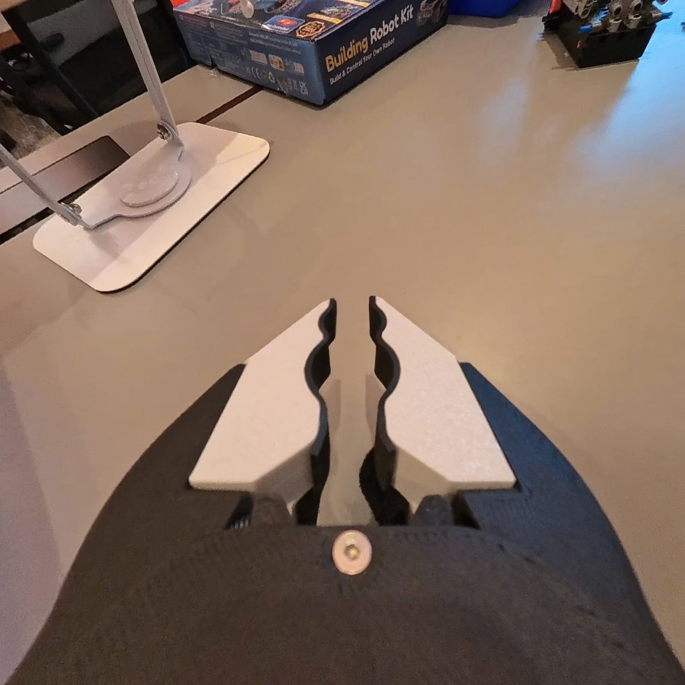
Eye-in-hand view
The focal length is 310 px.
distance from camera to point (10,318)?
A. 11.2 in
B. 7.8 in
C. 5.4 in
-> A.
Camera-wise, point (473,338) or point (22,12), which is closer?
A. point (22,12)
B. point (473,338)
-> B.
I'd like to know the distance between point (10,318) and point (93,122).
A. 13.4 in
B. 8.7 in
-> A.
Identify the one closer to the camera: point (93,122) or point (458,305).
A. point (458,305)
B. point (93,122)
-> A.
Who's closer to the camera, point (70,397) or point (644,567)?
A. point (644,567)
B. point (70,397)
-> A.
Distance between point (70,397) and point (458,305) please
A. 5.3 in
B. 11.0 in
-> B.
